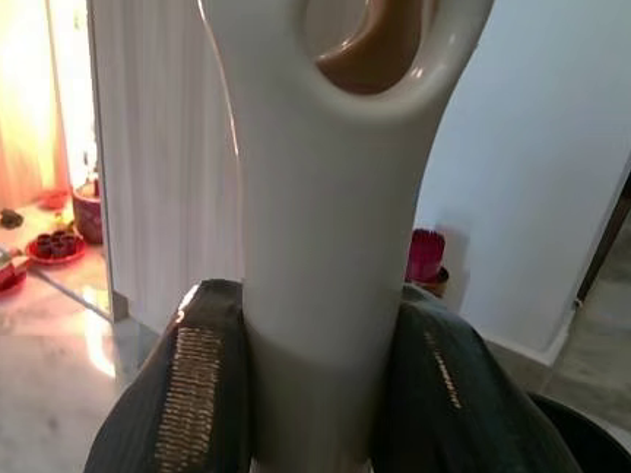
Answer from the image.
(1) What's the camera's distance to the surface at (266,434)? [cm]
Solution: Approximately 8.2 centimetres.
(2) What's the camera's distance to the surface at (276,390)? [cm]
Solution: Approximately 7.7 centimetres.
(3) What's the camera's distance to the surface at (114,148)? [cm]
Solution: Approximately 111.5 centimetres.
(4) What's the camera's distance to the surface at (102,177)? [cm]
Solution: Approximately 116.4 centimetres.
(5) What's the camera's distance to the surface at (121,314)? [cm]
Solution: Approximately 134.1 centimetres.
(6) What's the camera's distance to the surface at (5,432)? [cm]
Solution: Approximately 102.7 centimetres.
